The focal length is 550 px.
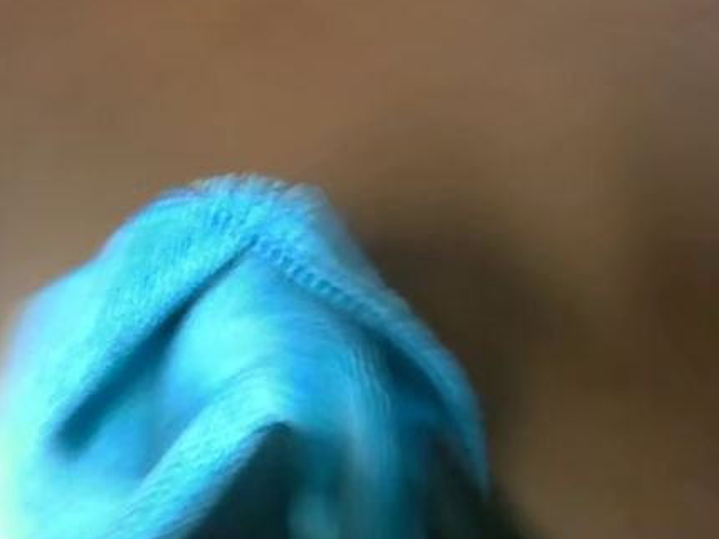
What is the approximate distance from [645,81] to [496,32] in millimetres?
89

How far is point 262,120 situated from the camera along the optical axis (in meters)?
0.286

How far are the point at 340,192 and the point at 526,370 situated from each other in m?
0.128

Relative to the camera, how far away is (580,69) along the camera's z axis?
310 mm

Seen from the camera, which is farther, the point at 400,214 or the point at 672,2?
the point at 672,2

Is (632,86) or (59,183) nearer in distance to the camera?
(59,183)

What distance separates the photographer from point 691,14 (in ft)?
1.069

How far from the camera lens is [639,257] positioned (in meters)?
0.287

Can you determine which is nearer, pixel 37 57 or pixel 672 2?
pixel 37 57

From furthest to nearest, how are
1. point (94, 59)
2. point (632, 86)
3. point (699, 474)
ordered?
point (632, 86) → point (94, 59) → point (699, 474)

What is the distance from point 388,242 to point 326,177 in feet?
0.154

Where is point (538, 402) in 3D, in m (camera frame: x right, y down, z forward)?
(0.086, 0.064, 0.266)

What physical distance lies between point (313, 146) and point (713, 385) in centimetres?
23.5

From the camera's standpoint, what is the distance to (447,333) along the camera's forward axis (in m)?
0.270

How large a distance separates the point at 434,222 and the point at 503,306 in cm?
5.5

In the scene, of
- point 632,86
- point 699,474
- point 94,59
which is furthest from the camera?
point 632,86

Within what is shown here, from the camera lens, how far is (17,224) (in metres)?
0.263

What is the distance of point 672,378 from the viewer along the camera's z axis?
0.274 metres

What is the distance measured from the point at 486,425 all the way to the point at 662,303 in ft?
0.371

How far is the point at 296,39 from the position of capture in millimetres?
299

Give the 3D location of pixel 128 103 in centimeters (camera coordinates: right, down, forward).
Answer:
(-12.2, -8.8, 28.2)

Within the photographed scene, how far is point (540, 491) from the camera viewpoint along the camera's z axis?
0.842 feet

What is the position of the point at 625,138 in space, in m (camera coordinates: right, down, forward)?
(0.146, -0.072, 0.302)
